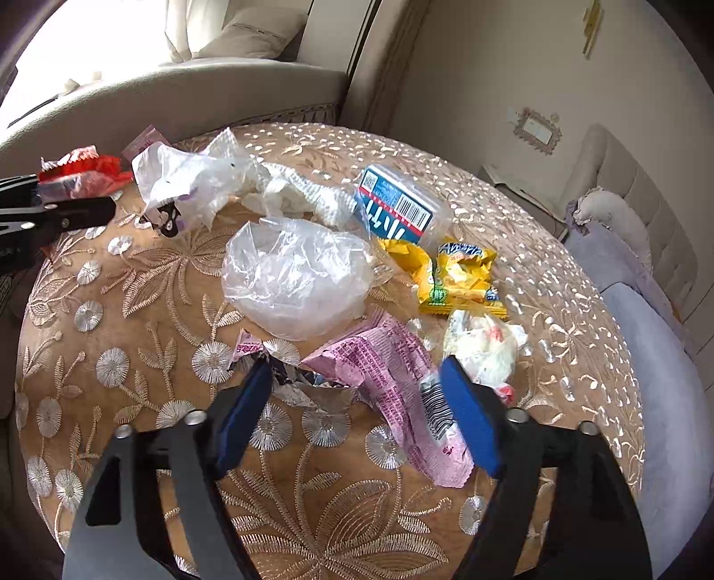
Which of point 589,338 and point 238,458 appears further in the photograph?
point 589,338

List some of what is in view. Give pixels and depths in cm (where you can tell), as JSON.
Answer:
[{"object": "pink foil-lined wrapper", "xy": [388, 374], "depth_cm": 11.9}, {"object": "blue packet", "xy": [397, 205], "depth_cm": 20.8}, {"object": "clear plastic bag", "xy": [295, 276]}, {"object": "yellow snack wrapper", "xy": [455, 276], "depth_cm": 20.0}, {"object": "small white wrapper", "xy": [482, 348], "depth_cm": 13.9}, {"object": "bed", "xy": [647, 334]}]

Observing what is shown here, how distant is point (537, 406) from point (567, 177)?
1.645 metres

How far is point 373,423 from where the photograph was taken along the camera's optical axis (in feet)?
0.430

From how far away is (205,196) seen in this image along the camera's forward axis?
0.148 m

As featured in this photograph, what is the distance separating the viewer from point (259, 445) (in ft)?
0.353

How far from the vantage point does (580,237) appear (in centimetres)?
94.5

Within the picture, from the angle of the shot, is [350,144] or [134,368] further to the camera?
[350,144]

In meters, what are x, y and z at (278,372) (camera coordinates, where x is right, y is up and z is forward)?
(-0.032, -0.033, 0.108)

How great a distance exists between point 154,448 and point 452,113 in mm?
1589

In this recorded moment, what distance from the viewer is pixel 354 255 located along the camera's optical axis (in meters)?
0.141

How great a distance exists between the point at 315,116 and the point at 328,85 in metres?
0.138

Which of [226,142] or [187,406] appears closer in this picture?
[187,406]

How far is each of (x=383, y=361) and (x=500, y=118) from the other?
156.0 centimetres

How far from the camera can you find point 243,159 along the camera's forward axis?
0.174m

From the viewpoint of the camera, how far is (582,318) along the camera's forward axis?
0.268 m

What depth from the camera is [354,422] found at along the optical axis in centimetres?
12.9

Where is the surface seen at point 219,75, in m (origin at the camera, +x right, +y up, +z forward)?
(-0.229, 0.365, 0.307)
